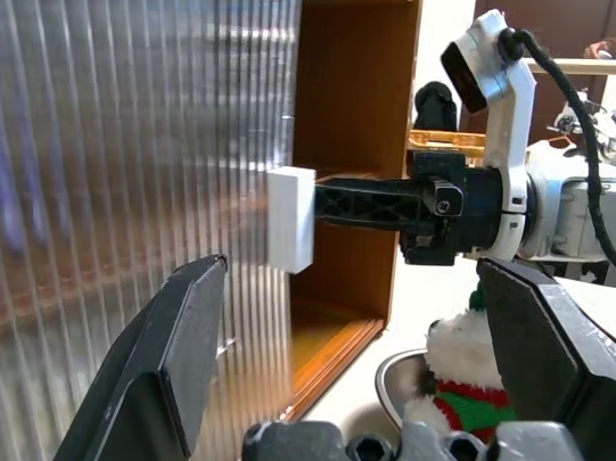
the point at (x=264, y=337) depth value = 0.263 meters
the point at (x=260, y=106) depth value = 0.227 meters
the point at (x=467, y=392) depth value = 0.275 meters
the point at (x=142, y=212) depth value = 0.182 meters
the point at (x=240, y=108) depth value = 0.218 meters
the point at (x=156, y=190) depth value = 0.186 meters
